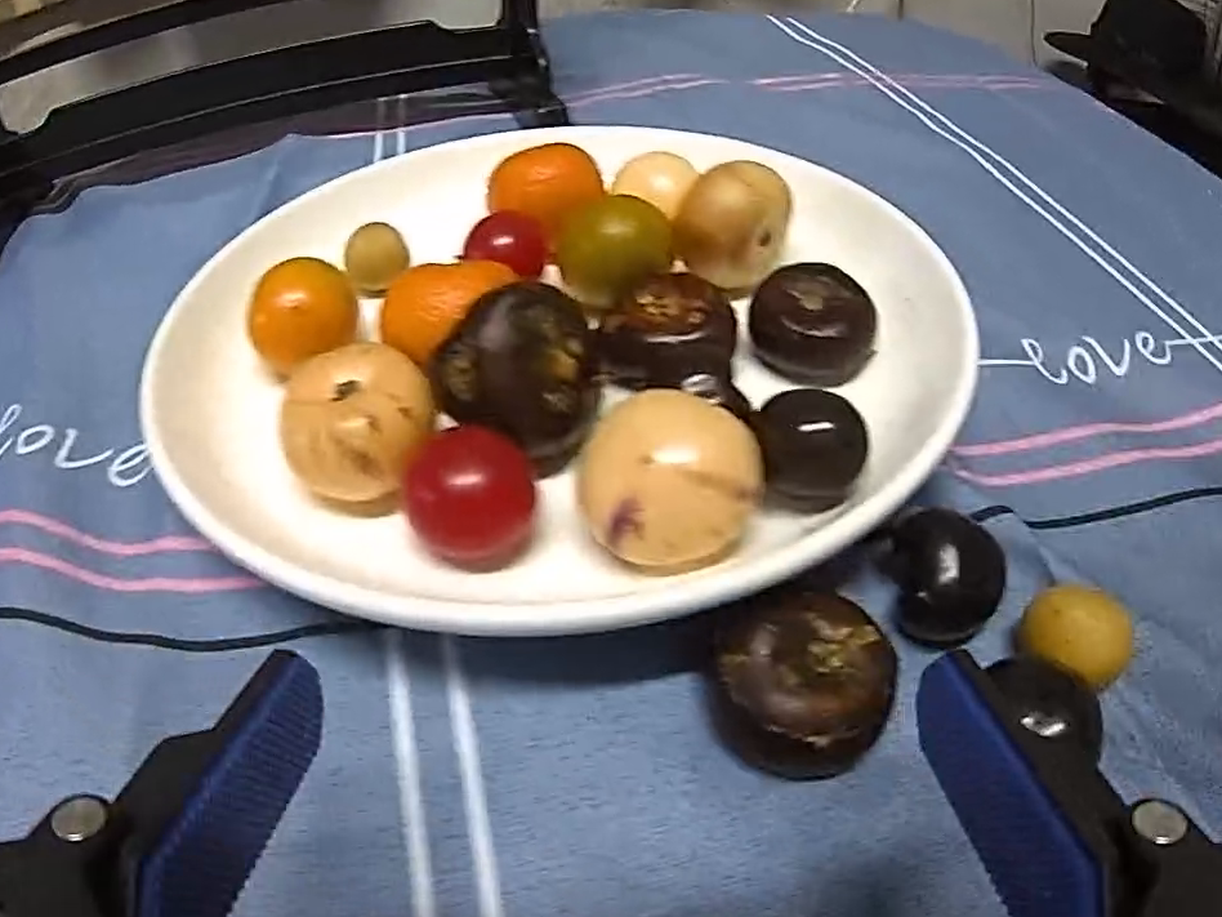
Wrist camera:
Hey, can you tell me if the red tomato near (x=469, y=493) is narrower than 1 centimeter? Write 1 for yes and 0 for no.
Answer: 0
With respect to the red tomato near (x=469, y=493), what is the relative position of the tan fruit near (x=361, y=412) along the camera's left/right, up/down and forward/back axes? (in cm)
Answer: 3.0 centimeters to the left, 1.9 centimeters up, 1.3 centimeters forward
